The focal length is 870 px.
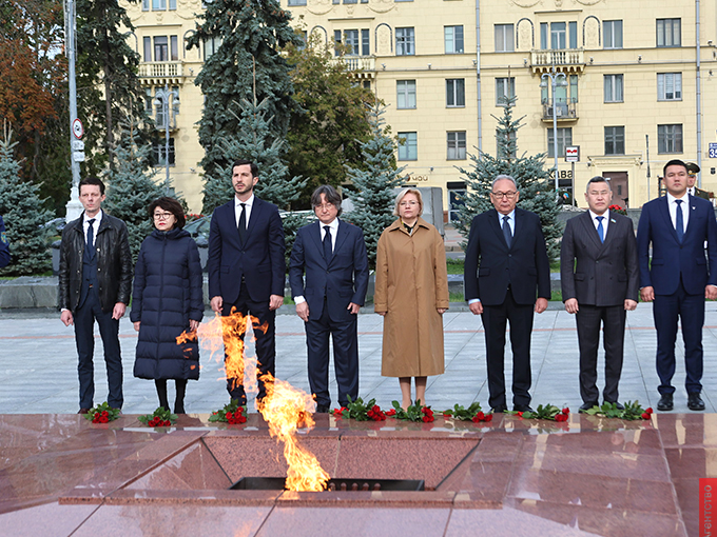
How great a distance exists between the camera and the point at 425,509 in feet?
13.4

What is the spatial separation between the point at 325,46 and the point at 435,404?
42826 millimetres

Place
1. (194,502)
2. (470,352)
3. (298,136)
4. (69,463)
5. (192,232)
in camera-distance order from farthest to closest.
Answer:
(298,136) → (192,232) → (470,352) → (69,463) → (194,502)

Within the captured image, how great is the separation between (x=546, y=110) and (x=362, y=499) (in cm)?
4927

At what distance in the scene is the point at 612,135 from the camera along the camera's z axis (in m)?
51.3

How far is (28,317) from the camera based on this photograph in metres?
16.1

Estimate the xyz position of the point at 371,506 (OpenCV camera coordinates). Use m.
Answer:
(0.06, 1.13, 4.11)

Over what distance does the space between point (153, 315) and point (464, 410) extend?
280 cm

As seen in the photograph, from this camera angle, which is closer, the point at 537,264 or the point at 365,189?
the point at 537,264

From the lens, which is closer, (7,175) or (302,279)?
(302,279)

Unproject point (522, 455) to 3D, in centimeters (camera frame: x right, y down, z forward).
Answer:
(94, 107, 495)

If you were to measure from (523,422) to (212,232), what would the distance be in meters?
3.20

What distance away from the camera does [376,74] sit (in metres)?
52.0

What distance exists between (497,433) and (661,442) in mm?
1003

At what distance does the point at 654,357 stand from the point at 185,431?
6206mm

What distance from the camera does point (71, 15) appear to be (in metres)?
24.2

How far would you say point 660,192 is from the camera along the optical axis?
48.4m

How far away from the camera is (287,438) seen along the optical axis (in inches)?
212

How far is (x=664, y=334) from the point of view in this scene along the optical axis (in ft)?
24.0

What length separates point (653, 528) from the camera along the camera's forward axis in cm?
384

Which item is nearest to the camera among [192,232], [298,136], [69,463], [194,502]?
[194,502]

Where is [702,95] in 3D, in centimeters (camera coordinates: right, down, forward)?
(2027, -1021, 5016)

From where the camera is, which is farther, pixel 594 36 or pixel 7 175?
pixel 594 36
